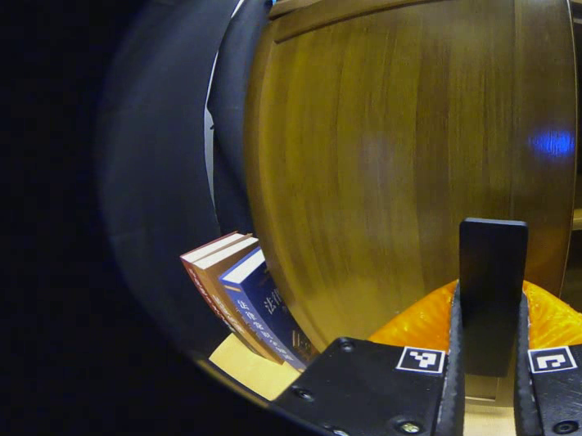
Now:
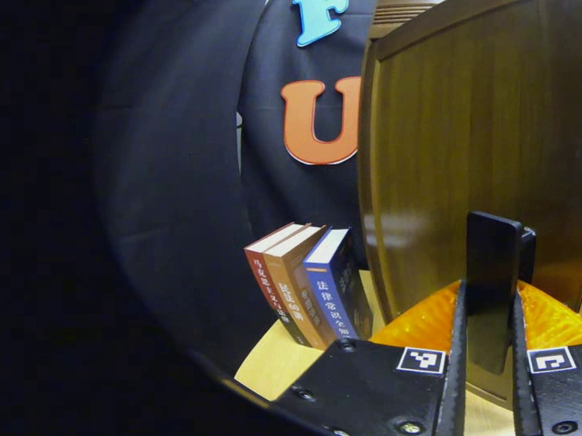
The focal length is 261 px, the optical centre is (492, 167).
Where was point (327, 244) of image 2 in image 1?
[252, 261]
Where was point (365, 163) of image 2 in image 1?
[254, 162]
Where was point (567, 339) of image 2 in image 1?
on the gripper
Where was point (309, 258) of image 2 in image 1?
[226, 276]
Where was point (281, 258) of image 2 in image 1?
[206, 271]
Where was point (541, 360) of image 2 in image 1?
on the gripper
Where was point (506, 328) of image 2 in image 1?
on the gripper
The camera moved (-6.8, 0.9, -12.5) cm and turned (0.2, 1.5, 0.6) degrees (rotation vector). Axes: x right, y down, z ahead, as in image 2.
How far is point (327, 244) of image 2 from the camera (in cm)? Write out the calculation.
Same point in image 1: (252, 261)
Lens distortion: too large to triangulate
Depth by eye ≈ 33.4 cm
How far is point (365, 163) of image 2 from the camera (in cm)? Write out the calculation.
Same point in image 1: (254, 162)
Lens distortion: too large to triangulate
Depth by eye ≈ 28.5 cm
